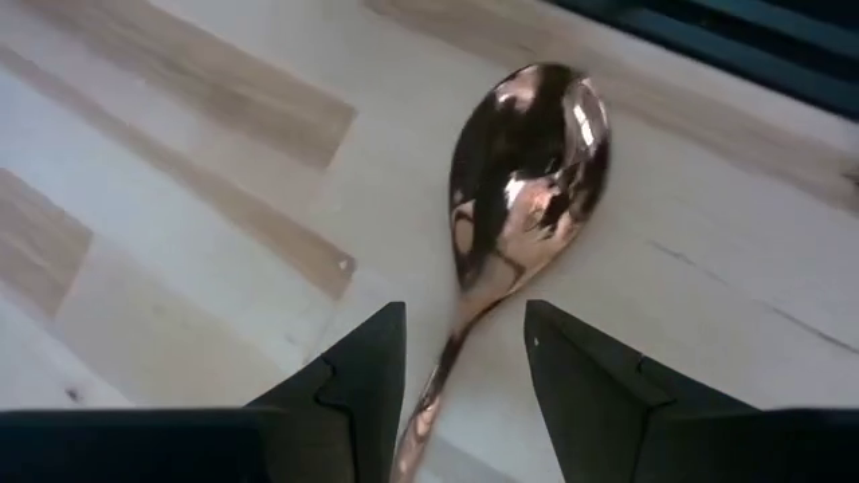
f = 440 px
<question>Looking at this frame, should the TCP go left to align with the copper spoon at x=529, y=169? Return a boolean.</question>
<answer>false</answer>
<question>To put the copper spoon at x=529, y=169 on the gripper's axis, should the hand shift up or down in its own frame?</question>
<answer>up</answer>
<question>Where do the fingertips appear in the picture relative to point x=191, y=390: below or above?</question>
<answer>above</answer>
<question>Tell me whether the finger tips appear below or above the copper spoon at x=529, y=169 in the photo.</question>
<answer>below</answer>
